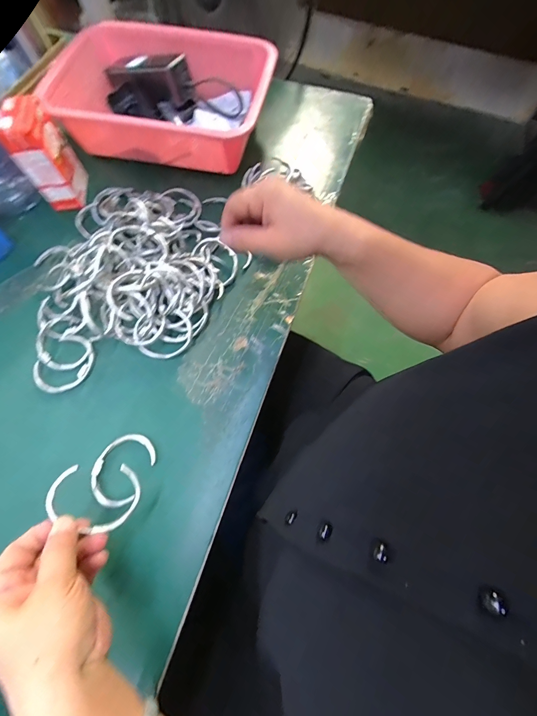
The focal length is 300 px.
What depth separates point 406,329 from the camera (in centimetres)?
36.4

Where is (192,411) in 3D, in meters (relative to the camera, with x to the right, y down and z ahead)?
(-0.084, 0.059, 0.335)

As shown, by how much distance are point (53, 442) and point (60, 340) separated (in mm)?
113

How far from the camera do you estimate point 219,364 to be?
35.3cm

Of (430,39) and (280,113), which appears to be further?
(430,39)

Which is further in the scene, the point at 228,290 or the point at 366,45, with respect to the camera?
the point at 366,45

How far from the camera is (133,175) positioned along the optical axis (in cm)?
49.1

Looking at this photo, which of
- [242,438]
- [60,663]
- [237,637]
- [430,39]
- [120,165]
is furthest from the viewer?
[430,39]

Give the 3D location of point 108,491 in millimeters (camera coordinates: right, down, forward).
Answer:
(-158, 133, 301)

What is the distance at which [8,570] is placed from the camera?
217mm

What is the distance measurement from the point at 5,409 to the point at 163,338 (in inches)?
7.26

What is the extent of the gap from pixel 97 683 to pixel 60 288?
0.378 metres

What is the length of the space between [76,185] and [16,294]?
0.172 meters

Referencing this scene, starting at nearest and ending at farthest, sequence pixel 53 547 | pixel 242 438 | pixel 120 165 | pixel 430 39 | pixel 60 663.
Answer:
pixel 60 663 < pixel 53 547 < pixel 242 438 < pixel 120 165 < pixel 430 39

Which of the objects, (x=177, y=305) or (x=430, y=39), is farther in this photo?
(x=430, y=39)

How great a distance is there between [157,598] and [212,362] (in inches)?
9.04

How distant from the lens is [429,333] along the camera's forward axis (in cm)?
35.3

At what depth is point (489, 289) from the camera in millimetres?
304

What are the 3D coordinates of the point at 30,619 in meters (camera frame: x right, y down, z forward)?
(-0.148, 0.163, 0.189)

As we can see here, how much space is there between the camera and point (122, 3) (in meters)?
1.386

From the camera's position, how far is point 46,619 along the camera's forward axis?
0.191 m

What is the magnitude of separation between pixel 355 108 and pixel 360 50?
1574 millimetres

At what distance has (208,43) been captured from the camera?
44.9cm
